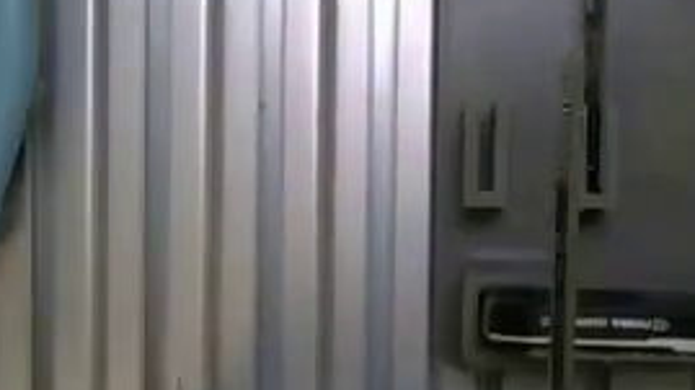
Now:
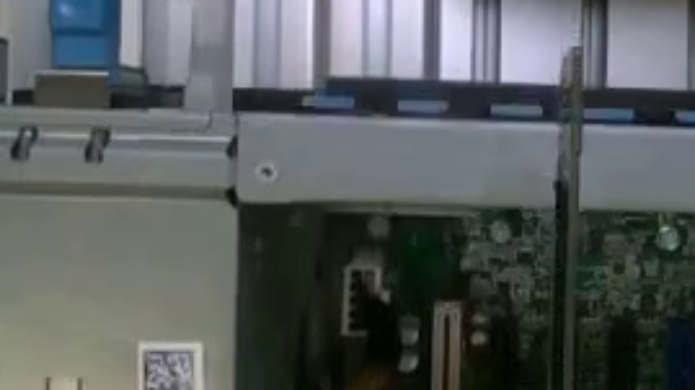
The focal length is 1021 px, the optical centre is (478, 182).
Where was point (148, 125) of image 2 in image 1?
out of view
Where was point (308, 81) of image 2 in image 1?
out of view
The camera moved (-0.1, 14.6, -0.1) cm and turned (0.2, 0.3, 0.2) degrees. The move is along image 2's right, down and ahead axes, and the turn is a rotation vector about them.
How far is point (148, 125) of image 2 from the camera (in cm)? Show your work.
Same point in image 1: out of view, so can't triangulate
Estimated depth ≈ 20.2 cm
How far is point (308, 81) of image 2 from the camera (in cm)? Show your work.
Same point in image 1: out of view, so can't triangulate
Estimated depth ≈ 36.7 cm
